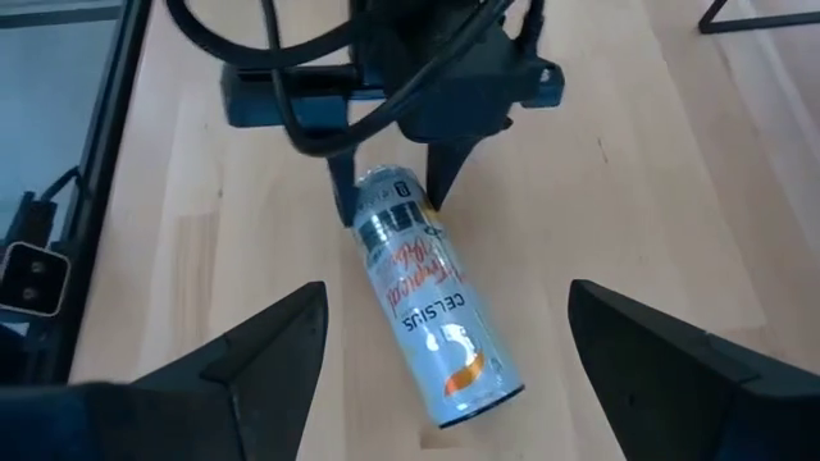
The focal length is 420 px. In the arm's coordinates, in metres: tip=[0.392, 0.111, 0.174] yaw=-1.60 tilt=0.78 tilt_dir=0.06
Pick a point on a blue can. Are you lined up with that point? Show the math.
Blue can: pixel (465, 373)
Spot straight below the gripper: (450, 352)
Error right in the picture ≈ 0.006 m
Error up in the picture ≈ -0.010 m
Picture right, in the arm's axes = (cos(yaw), sin(yaw)) = (cos(-1.60), sin(-1.60)) = (-0.029, -1.000)
Picture up, in the arm's axes = (-sin(yaw), cos(yaw)) = (1.000, -0.029)
Move = error right × picture right + error up × picture up = 0.006 × (-0.029, -1.000) + (-0.010) × (1.000, -0.029) = (-0.010, -0.006) m
New position = tip + move = (0.392, 0.111) + (-0.010, -0.006) = (0.382, 0.105) m
Length of the move = √((-0.010)² + (-0.006)²) = 0.012 m
Lined up (within 0.02 m)? 0.012 < 0.02, so yes
